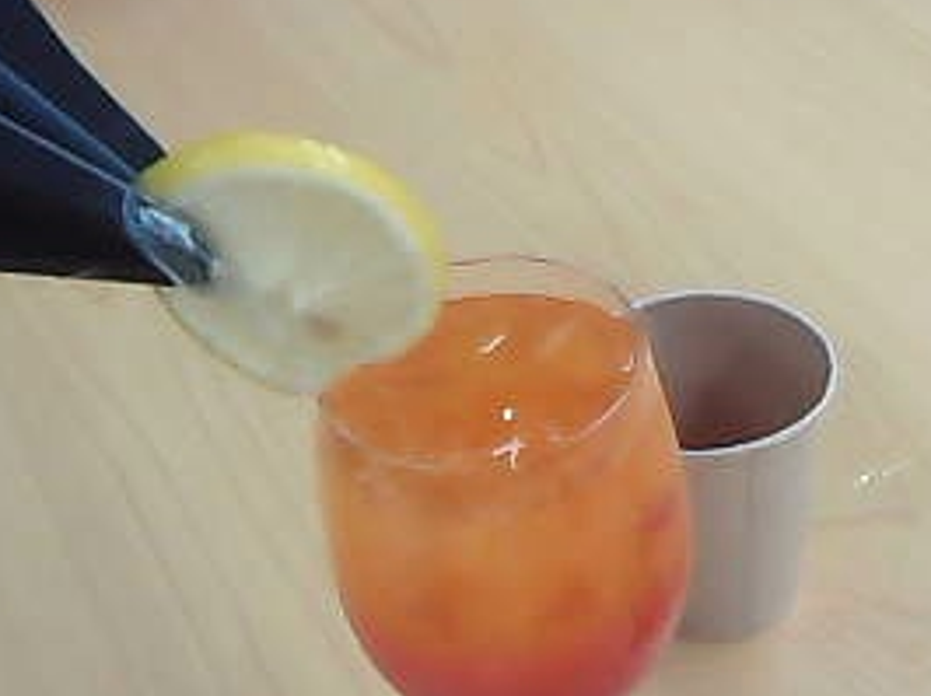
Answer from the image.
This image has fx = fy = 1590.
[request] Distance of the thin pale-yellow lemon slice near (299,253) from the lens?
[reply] 27.3 centimetres
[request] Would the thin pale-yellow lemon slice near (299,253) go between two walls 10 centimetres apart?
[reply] yes
